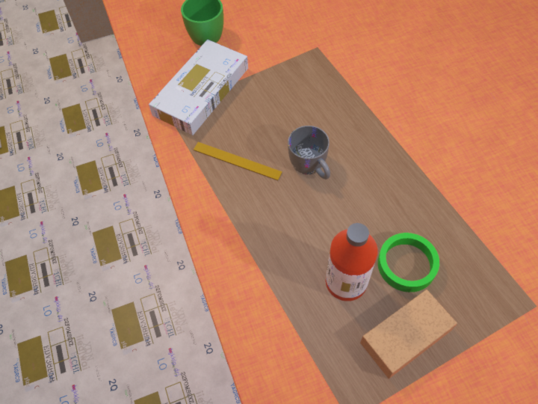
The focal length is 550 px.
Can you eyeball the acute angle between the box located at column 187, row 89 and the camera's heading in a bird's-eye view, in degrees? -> 34°
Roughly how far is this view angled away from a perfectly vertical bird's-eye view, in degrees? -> 31°
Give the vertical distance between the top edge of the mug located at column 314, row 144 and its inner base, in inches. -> 2.3 inches
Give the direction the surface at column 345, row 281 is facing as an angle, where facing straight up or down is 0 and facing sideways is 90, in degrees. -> 90°
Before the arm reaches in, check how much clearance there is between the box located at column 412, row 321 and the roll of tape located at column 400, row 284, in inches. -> 0.4 inches
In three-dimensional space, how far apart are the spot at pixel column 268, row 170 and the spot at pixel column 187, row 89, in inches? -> 9.3 inches
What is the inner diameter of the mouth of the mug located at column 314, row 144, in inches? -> 2.7 inches
